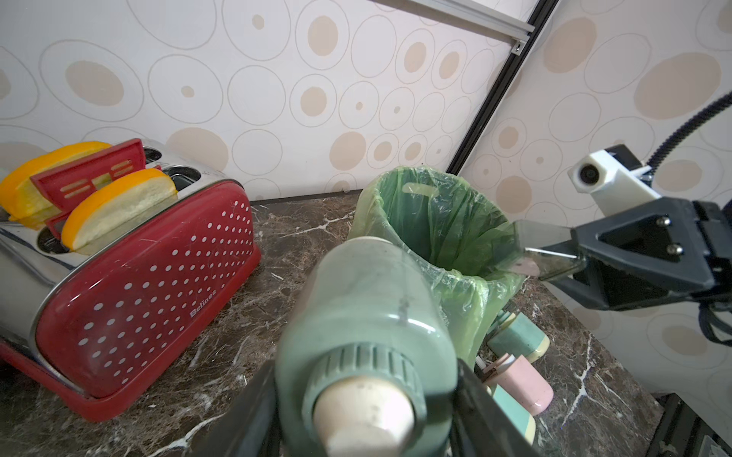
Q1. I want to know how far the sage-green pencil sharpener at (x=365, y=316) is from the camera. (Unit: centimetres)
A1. The camera is 7.0 centimetres from the sage-green pencil sharpener at (x=365, y=316).

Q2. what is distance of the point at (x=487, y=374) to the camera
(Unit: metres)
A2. Approximately 0.437 metres.

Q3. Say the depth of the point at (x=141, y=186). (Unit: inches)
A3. Looks like 9.6 inches.

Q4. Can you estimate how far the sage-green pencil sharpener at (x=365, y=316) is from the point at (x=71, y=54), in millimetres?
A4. Approximately 530 millimetres.

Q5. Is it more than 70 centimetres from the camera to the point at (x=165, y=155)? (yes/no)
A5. No

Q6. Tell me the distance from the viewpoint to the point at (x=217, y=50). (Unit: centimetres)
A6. 41.0 centimetres, roughly.

